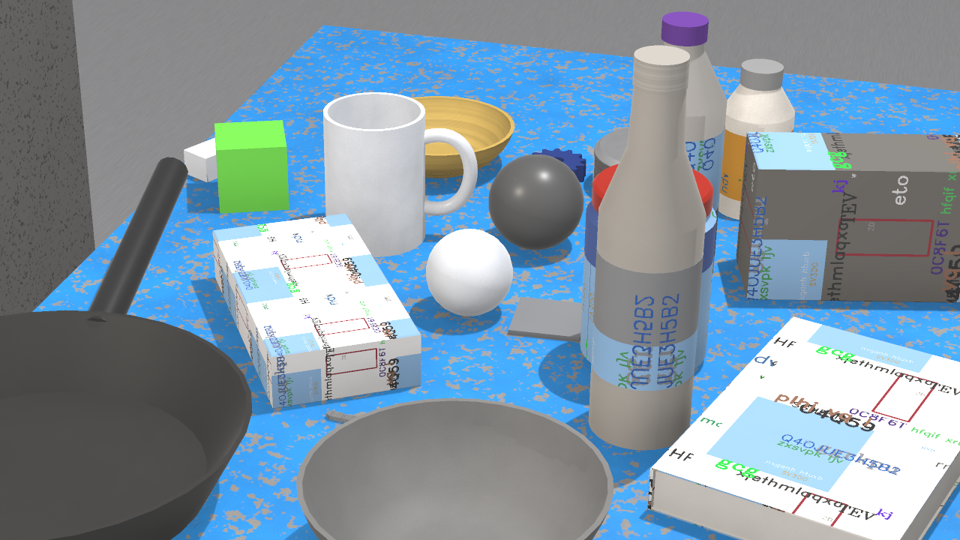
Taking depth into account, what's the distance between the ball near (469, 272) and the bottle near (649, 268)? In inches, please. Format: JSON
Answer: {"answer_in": 7.4}
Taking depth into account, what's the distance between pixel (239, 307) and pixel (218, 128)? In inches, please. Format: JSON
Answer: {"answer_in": 9.0}
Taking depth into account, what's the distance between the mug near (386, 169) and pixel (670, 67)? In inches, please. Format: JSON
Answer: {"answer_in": 12.8}
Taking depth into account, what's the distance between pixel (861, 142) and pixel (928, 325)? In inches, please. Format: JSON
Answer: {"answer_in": 5.1}
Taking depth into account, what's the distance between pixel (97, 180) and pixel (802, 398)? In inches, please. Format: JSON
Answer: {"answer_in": 76.3}
